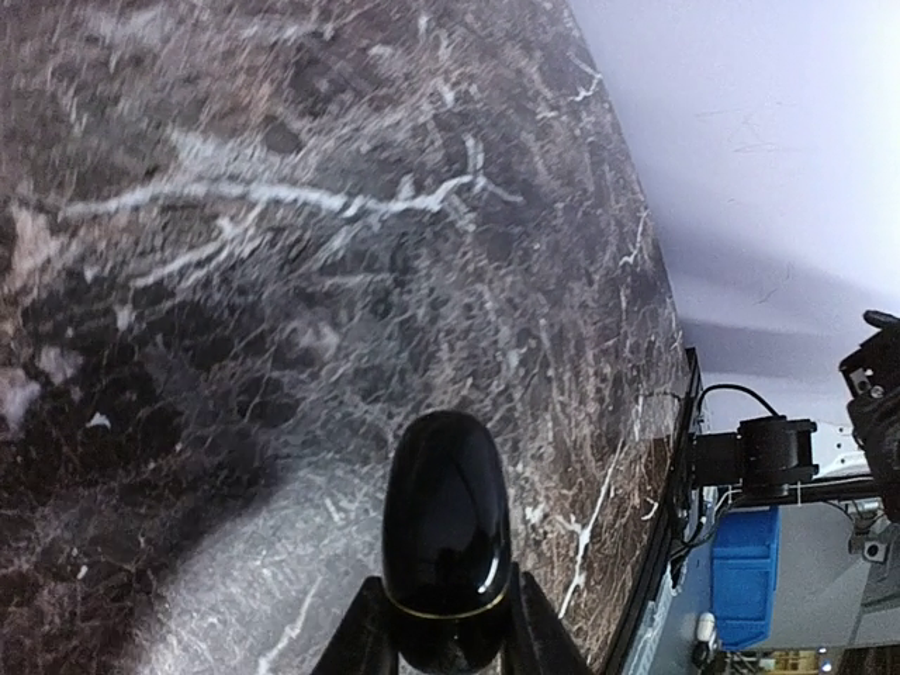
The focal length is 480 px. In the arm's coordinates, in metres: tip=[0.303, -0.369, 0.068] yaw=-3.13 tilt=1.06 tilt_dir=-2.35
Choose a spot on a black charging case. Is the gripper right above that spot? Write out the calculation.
Black charging case: pixel (446, 528)
Where the gripper would land: (299, 558)
Offset right in the image ≈ -0.017 m (as if seen from straight overhead; perspective puts the point's pixel right of the landing spot)
Offset up in the image ≈ 0.018 m
Image right, in the arm's axes = (cos(yaw), sin(yaw)) = (cos(-3.13), sin(-3.13)) = (-1.000, -0.012)
Image up, in the arm's axes = (-sin(yaw), cos(yaw)) = (0.012, -1.000)
Move = offset right × image right + offset up × image up = -0.017 × (-1.000, -0.012) + 0.018 × (0.012, -1.000) = (0.017, -0.018) m
New position = tip + move = (0.303, -0.369) + (0.017, -0.018) = (0.320, -0.387) m
Length of the move = √(0.017² + (-0.018)²) = 0.025 m
Lined up (within 0.02 m)? 0.025 ≥ 0.02, so no
